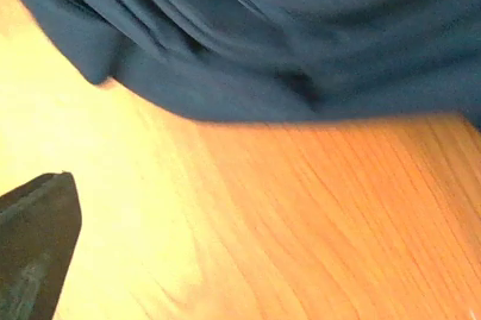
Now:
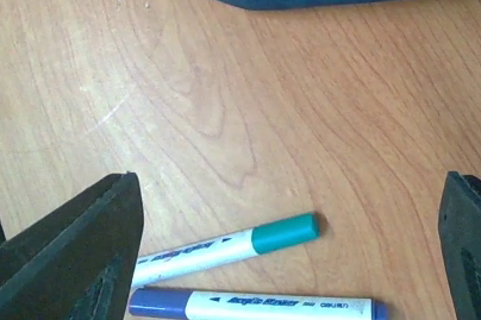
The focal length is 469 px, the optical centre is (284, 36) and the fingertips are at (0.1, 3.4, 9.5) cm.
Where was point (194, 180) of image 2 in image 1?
[140, 298]
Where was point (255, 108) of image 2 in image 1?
[204, 222]
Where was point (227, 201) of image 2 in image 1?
out of view
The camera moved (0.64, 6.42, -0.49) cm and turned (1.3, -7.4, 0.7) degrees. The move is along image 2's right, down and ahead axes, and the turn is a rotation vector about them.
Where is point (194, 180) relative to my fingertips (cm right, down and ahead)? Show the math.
Match in image 1: (140, 298)
Lens distortion: small
With the camera's turn undone = (140, 298) rotated by (-1.3, 7.4, -0.7) degrees = (206, 305)
Parallax in y = 305 − 180 = 125 px
Pixels from centre = 305 − 36 = 269 px
Depth = (focal length × move down − pixels from centre × move ahead) ÷ parallax = (469 × 6.42 − 269 × (-0.49)) ÷ 125 = (3010.98 − (-131.81)) ÷ 125 = 3142.79 ÷ 125 = 25.1 cm
Right of the camera = (x − centre x) × depth ÷ focal length = (194 − 284) × 25.1 ÷ 469 = -4.8 cm
Down from the camera = (y − centre y) × depth ÷ focal length = (180 − 36) × 25.1 ÷ 469 = 7.7 cm
From the fingertips = (right, down, depth) − fingertips = (-4.8, 7.7, 25.1) − (0.1, 3.4, 9.5) = (-4.9, 4.3, 15.6) cm
Between the fingers? no
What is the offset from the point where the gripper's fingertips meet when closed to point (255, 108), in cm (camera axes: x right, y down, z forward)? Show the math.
Match in image 1: (204, 222)
Lens distortion: small
With the camera's turn undone = (204, 222) rotated by (-1.3, 7.4, -0.7) degrees = (267, 232)
Parallax in y = 232 − 108 = 124 px
Pixels from centre = 232 − 36 = 196 px
Depth = (focal length × move down − pixels from centre × move ahead) ÷ parallax = (469 × 6.42 − 196 × (-0.49)) ÷ 124 = (3010.98 − (-96.04)) ÷ 124 = 3107.02 ÷ 124 = 25.1 cm
Right of the camera = (x − centre x) × depth ÷ focal length = (255 − 284) × 25.1 ÷ 469 = -1.6 cm
Down from the camera = (y − centre y) × depth ÷ focal length = (108 − 36) × 25.1 ÷ 469 = 3.9 cm
From the fingertips = (right, down, depth) − fingertips = (-1.6, 3.9, 25.1) − (0.1, 3.4, 9.5) = (-1.7, 0.5, 15.6) cm
Between the fingers? no
